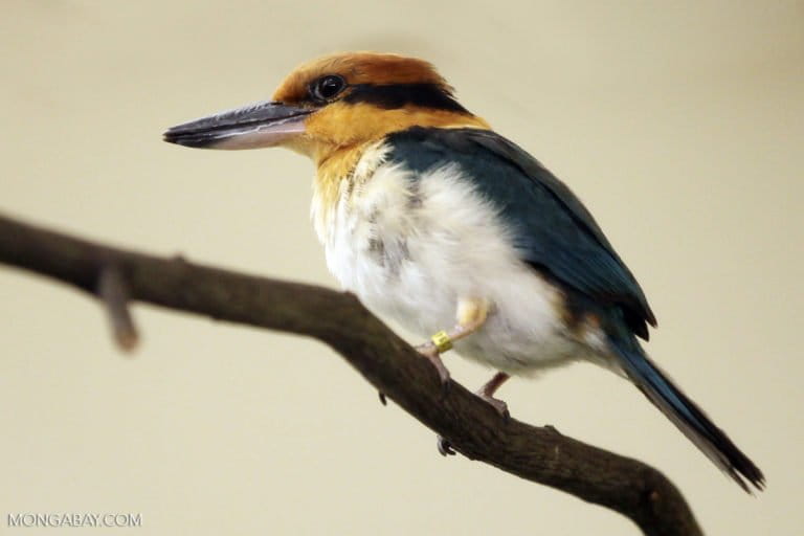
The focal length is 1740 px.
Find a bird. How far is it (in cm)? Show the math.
Location: (456, 231)
Opposite edges: (276, 89), (762, 474)
Apparent size = sqrt((762 - 276)^2 + (474 - 89)^2) = 620 px
Real size: about 17.0 cm
Distance = focal length * real size / apparent size = 1740 * 17.0 / 620 = 47.7 cm
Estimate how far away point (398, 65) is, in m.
0.520
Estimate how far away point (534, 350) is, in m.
0.476
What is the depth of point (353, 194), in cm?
48.2
